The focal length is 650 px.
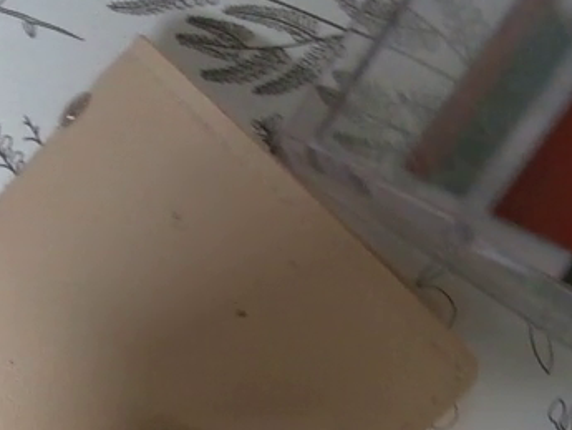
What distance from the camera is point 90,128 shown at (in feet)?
0.331

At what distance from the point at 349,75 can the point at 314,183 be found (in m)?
0.019

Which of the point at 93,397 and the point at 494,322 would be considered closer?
the point at 93,397

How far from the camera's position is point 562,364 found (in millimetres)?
125

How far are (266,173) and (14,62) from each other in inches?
1.93

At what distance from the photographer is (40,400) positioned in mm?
98

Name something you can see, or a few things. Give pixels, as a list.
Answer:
- card holder (156, 327)

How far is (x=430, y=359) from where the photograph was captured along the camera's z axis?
10.4 centimetres

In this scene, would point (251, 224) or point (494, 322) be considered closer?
point (251, 224)

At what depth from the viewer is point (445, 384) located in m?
0.105

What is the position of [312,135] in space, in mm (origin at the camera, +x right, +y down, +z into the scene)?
(4, -14, 115)

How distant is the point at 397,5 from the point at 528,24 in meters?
0.021

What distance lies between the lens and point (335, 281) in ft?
0.326

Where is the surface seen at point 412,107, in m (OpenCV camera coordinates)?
(0.021, -0.018, 0.116)

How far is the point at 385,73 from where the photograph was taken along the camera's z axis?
11.5cm

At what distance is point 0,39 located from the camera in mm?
108

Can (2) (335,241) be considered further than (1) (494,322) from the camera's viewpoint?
No
